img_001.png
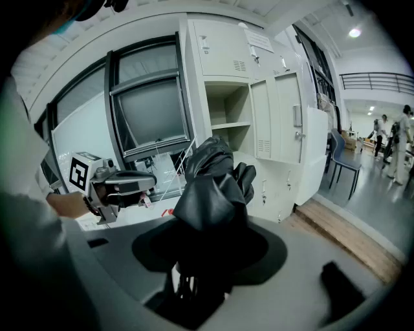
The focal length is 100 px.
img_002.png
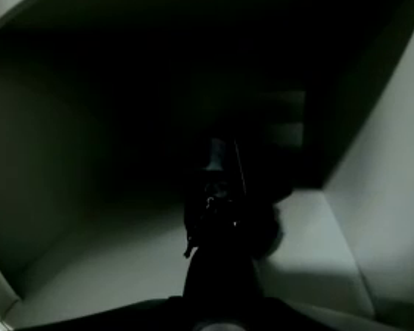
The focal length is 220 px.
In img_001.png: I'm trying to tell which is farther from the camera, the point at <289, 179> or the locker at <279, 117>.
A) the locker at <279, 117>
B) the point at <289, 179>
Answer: B)
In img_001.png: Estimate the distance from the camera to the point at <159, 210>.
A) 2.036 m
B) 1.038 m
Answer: B)
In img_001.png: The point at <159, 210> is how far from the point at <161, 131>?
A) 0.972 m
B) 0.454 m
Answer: A)
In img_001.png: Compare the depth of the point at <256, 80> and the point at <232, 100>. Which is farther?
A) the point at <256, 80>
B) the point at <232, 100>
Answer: B)
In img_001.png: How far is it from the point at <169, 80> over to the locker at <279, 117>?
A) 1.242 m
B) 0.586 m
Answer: A)
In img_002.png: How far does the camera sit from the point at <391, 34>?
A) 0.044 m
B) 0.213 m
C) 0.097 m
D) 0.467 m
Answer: C)
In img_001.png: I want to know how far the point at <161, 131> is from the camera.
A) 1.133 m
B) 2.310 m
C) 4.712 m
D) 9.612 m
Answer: A)
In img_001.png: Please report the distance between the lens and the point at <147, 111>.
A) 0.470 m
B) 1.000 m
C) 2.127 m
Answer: B)
